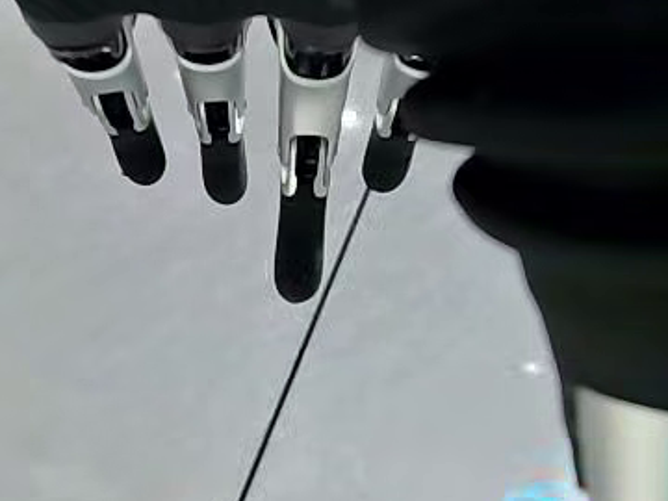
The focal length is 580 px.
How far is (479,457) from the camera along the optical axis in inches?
18.31

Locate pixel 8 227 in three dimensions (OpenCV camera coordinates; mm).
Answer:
(-352, -25, 601)

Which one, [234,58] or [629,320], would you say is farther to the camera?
[234,58]

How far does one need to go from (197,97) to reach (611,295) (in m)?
0.133

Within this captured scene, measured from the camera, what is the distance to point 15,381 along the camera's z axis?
0.516 m

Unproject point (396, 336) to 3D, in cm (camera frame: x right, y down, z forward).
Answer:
(5.4, 7.6, 51.5)

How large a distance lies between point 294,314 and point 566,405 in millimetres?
419

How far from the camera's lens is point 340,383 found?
49.9 centimetres

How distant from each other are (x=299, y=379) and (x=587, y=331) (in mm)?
422

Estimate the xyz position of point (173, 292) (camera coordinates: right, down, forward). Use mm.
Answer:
(-157, 41, 552)

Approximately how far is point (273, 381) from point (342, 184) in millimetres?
210

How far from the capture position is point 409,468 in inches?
18.29

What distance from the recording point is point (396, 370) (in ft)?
1.645

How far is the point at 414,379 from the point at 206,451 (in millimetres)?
186

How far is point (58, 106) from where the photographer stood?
68.1 cm

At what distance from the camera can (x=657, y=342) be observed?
0.096 m

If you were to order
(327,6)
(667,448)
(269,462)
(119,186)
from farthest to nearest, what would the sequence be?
1. (119,186)
2. (269,462)
3. (667,448)
4. (327,6)

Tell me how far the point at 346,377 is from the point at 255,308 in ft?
0.352

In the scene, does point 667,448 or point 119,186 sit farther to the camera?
point 119,186

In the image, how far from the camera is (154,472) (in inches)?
18.58

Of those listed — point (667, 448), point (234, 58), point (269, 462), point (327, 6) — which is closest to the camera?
point (327, 6)

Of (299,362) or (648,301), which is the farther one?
(299,362)

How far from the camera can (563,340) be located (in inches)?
4.19
